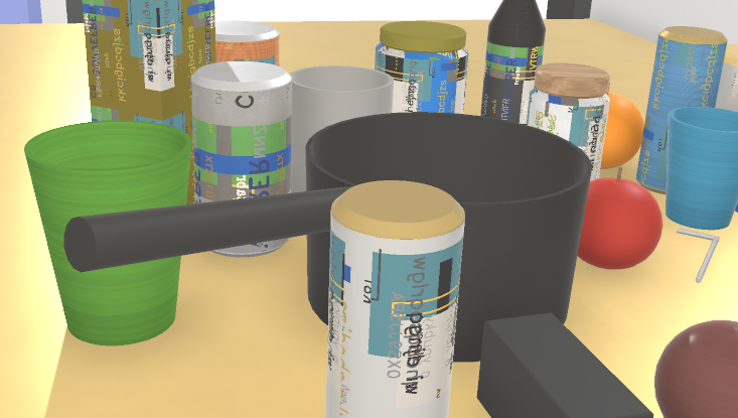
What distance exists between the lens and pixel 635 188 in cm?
59.2

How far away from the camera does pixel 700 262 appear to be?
62.9cm

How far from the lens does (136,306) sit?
0.488 m

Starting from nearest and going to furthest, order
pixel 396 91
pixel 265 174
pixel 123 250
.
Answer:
pixel 123 250
pixel 265 174
pixel 396 91

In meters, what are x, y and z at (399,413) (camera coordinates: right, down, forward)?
(0.012, 0.082, 0.359)

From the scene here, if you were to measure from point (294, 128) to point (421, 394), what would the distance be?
1.119 feet

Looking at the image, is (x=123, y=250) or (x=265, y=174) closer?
(x=123, y=250)

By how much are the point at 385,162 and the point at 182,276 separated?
0.512 ft

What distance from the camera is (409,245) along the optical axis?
0.331 m

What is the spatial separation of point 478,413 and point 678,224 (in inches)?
12.52

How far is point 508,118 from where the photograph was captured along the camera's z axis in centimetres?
87.3

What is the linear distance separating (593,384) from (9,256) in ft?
1.298

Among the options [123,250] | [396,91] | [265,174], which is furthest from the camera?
[396,91]

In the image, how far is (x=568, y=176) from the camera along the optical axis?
56.0cm

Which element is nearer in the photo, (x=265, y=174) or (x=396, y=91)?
(x=265, y=174)

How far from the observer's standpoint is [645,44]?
1347 millimetres

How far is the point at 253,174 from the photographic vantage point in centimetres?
58.2

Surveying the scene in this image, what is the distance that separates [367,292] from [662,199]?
47.0 cm

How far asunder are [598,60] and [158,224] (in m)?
0.976

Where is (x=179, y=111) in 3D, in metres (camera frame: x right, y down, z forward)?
(-0.136, -0.070, 0.640)

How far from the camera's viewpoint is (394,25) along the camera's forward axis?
0.851m

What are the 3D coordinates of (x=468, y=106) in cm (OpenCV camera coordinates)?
(11.0, -11.4, 98.6)
